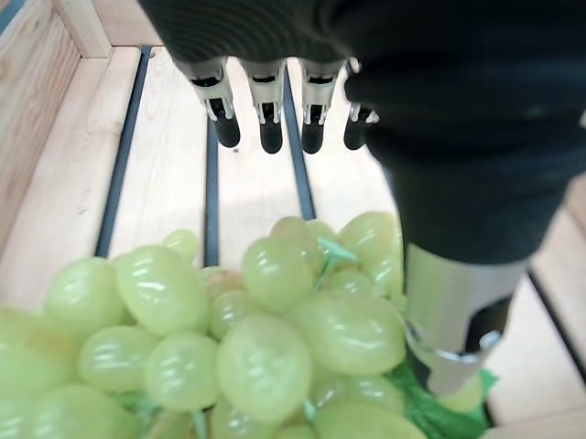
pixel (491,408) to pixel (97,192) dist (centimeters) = 30.1
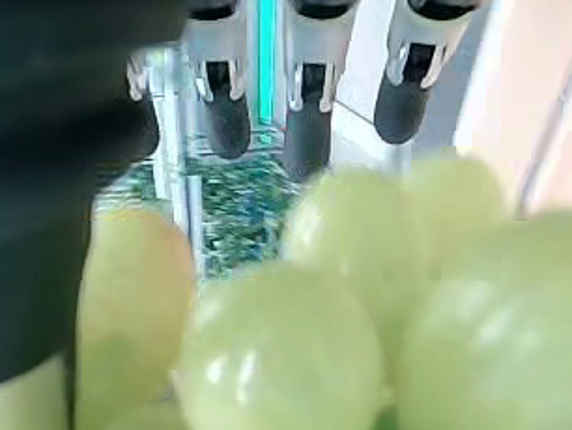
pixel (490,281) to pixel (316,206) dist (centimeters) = 2.9
